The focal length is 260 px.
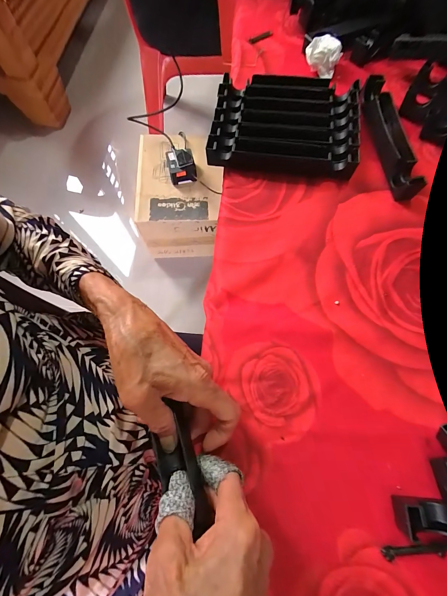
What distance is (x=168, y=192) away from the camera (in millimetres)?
752

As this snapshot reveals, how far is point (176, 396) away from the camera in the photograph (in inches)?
7.95

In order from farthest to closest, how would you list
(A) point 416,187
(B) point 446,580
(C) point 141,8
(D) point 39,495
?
(C) point 141,8 > (A) point 416,187 > (B) point 446,580 > (D) point 39,495

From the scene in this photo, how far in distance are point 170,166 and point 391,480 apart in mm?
800

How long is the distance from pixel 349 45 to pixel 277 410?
1.997 ft

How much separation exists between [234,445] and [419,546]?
170mm

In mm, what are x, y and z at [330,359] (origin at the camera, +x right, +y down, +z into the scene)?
(113, 65, 278)

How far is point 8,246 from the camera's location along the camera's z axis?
26.1 centimetres

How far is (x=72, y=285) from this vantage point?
243mm

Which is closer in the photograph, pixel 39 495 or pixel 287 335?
pixel 39 495

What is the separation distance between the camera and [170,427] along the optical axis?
0.211m

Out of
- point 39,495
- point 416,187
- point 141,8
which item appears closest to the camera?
point 39,495

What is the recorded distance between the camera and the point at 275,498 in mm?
236

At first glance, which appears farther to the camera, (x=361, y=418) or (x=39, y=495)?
(x=361, y=418)

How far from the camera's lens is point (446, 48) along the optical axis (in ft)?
1.375

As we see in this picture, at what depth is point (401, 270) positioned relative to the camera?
0.321m

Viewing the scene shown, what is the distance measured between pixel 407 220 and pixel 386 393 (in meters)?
0.230

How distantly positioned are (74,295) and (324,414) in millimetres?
269

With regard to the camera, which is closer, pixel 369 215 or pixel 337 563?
pixel 337 563

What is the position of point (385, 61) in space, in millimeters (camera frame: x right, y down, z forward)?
(284, -413, 461)

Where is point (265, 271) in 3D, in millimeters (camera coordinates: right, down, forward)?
(52, -32, 321)

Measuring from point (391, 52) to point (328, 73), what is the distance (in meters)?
0.114

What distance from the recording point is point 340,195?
0.361m
